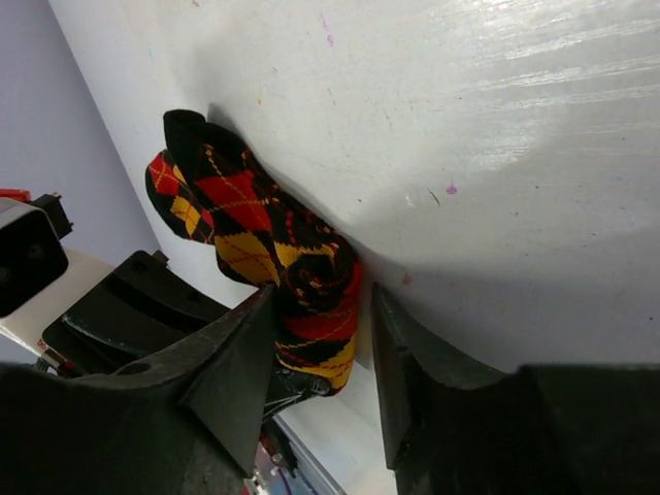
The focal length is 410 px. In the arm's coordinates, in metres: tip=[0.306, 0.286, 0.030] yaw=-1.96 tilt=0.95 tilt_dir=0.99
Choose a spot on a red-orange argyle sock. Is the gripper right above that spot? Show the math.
Red-orange argyle sock: pixel (209, 190)
Going straight down, the gripper lands at: (323, 295)
Gap right in the image ≈ -0.078 m
Gap up in the image ≈ 0.008 m
Image right, in the arm's axes = (cos(yaw), sin(yaw)) = (cos(-1.96), sin(-1.96)) = (-0.379, -0.925)
Image up, in the arm's axes = (-sin(yaw), cos(yaw)) = (0.925, -0.379)
Move = gap right × image right + gap up × image up = -0.078 × (-0.379, -0.925) + 0.008 × (0.925, -0.379) = (0.037, 0.069) m
Goal = tip + move = (0.306, 0.286) + (0.037, 0.069) = (0.343, 0.355) m
Distance to move = √(0.037² + 0.069²) = 0.078 m
Lined up (within 0.02 m)? 0.078 ≥ 0.02, so no
